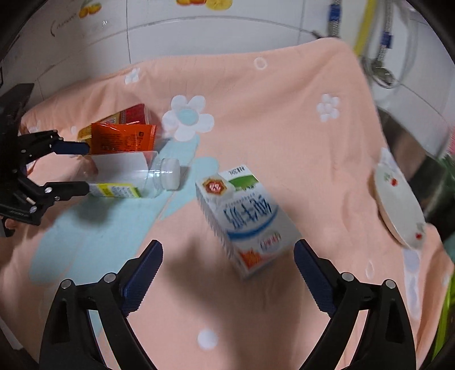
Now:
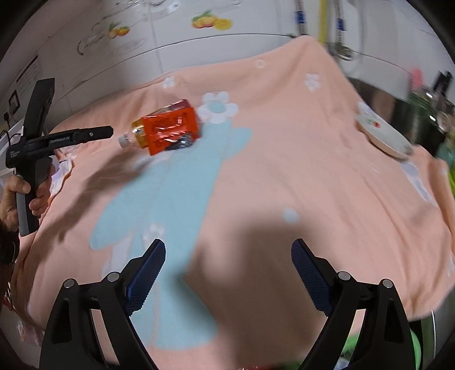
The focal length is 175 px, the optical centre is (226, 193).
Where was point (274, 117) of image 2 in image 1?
[258, 148]
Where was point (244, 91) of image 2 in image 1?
[227, 101]
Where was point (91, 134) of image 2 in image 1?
moved
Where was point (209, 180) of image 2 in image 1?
[130, 248]
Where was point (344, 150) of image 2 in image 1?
[339, 233]
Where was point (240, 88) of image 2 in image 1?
[223, 96]
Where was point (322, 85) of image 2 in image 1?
[342, 116]
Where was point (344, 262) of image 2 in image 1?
out of view
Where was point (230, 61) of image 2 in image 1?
[219, 54]
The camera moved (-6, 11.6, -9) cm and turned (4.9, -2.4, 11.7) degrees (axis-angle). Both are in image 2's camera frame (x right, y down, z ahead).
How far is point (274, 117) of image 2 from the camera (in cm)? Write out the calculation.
Same point in image 1: (258, 148)
Lens distortion: too large to triangulate
Estimated depth ≈ 36.2 cm
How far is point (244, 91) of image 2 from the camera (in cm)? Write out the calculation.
Same point in image 1: (227, 101)
Lens distortion: too large to triangulate
Estimated depth ≈ 37.9 cm
